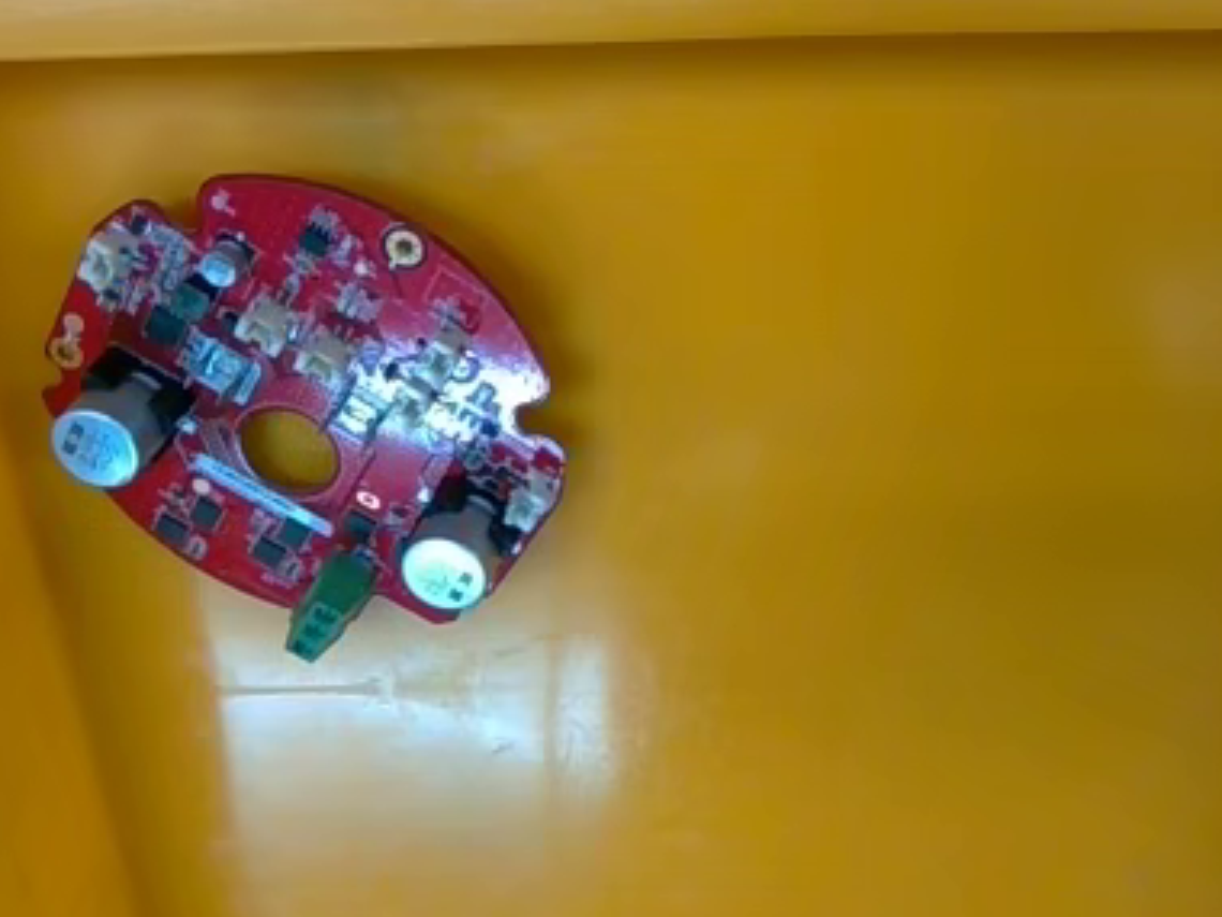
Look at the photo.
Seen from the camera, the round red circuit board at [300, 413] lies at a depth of 8.8 inches.
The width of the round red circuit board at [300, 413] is 3.6 inches.
